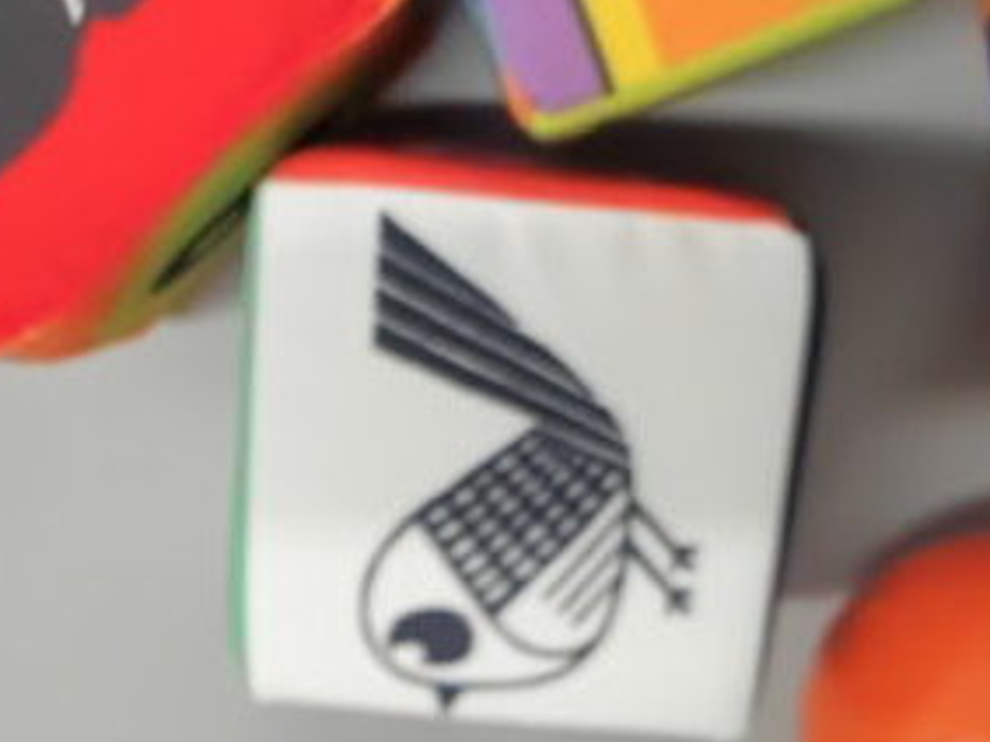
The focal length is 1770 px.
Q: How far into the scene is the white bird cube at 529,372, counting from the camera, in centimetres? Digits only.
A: 25.0
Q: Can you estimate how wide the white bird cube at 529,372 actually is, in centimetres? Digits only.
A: 7.8
